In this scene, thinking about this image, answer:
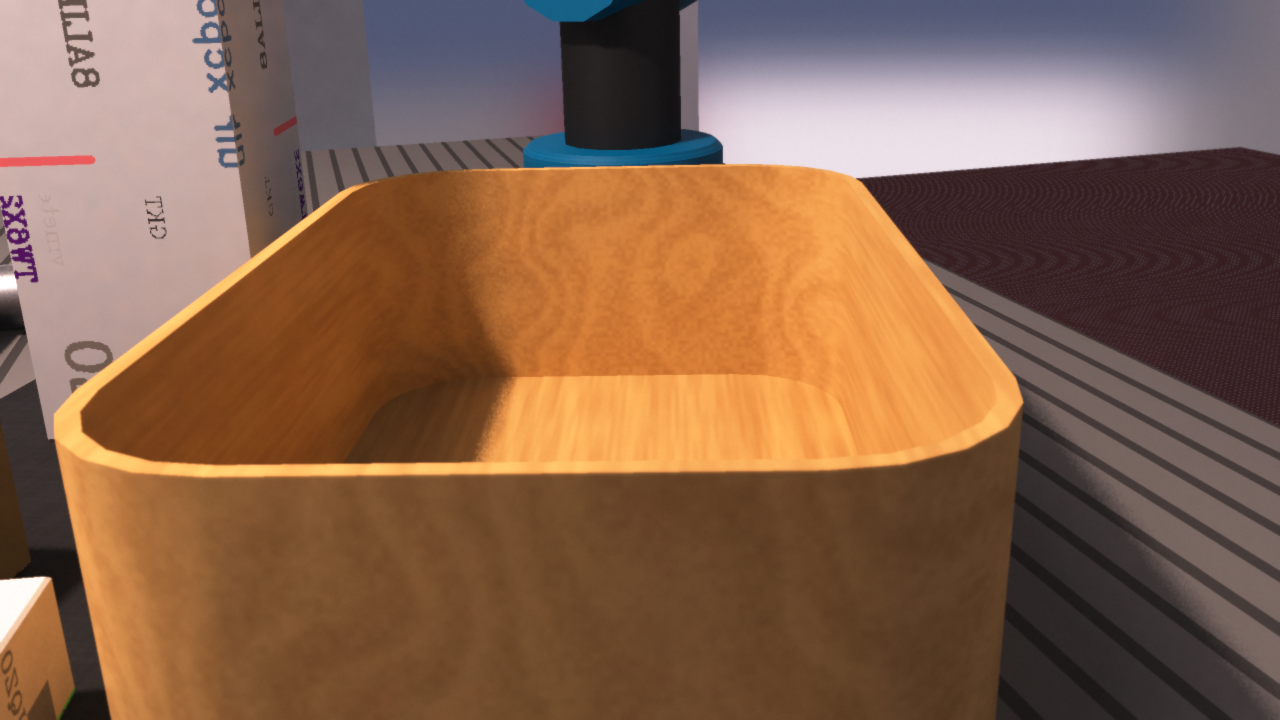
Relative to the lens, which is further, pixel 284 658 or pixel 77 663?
pixel 77 663

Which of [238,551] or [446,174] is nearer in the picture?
[238,551]

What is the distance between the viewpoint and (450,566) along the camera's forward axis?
170 mm

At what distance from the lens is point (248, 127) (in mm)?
361

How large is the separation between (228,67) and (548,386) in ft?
0.46

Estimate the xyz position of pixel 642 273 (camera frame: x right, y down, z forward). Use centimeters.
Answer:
(0.1, -2.9, 39.9)

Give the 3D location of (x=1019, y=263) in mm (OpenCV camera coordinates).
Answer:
(1226, -312, 3835)

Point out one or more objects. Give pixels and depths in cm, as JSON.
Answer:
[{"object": "bin", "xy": [556, 551], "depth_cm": 16.9}]

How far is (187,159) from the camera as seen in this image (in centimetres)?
34.8

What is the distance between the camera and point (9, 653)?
0.22 m

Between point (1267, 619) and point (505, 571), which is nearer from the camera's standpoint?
point (505, 571)

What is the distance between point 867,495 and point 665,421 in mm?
207

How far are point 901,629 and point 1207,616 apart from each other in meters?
0.13

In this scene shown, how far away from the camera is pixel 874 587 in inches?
6.72

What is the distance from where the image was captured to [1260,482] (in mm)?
328

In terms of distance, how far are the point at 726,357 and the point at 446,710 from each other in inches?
9.57

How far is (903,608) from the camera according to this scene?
173 millimetres

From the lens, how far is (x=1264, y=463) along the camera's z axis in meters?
0.34
